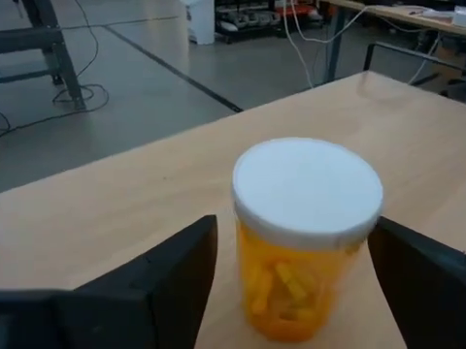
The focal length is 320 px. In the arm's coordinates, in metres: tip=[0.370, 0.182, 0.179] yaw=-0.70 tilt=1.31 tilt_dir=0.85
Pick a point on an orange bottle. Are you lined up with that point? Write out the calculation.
Orange bottle: pixel (305, 237)
Where the gripper would land, going straight down: (298, 232)
Gap right in the image ≈ -0.003 m
Gap up in the image ≈ -0.023 m
Image right, in the arm's axes = (cos(yaw), sin(yaw)) = (cos(-0.70), sin(-0.70)) = (0.765, -0.644)
Image up, in the arm's axes = (-sin(yaw), cos(yaw)) = (0.644, 0.765)
Move = gap right × image right + gap up × image up = -0.003 × (0.765, -0.644) + (-0.023) × (0.644, 0.765) = (-0.017, -0.016) m
Goal = tip + move = (0.370, 0.182) + (-0.017, -0.016) = (0.353, 0.166) m
Length of the move = √((-0.017)² + (-0.016)²) = 0.023 m
Lined up (within 0.02 m)? 0.023 ≥ 0.02, so no
